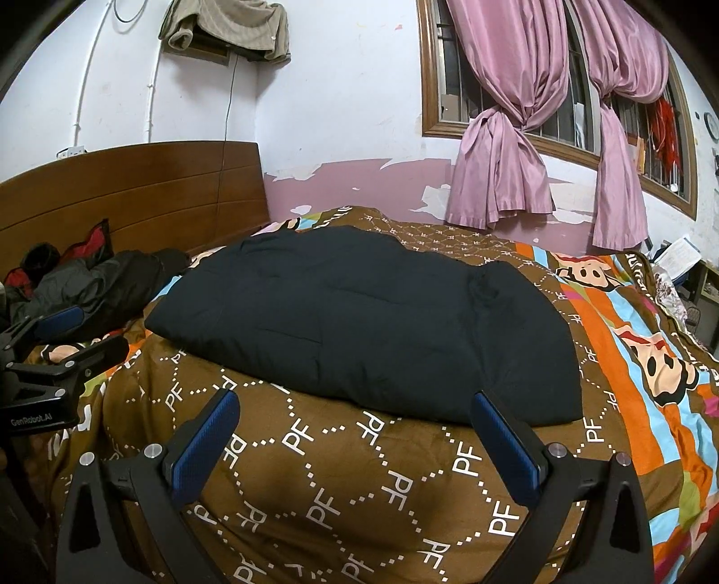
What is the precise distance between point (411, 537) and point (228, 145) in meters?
1.446

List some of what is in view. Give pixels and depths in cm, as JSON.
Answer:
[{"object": "large black padded garment", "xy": [369, 324], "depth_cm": 24.9}, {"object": "brown patterned bedspread", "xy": [342, 476], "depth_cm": 21.6}]

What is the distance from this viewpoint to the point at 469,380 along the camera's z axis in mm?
220

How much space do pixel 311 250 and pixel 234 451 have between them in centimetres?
25.0

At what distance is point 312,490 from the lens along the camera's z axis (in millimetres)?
205

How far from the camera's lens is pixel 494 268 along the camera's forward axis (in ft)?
1.221

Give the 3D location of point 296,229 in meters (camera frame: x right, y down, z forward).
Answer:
(-0.235, -0.333, 1.046)

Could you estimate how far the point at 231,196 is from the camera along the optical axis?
43.85 inches

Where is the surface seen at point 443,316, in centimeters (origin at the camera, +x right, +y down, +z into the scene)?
(8.5, 0.3, 25.6)

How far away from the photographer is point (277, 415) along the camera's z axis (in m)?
0.258

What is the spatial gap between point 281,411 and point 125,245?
0.853 metres

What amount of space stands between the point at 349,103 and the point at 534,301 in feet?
4.241

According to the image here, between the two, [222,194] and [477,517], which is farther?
[222,194]

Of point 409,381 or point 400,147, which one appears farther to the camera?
point 400,147

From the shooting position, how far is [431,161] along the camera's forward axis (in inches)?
42.92

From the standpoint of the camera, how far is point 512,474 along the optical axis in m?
0.067

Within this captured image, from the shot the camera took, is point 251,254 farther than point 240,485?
Yes

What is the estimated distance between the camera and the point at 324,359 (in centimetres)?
24.5
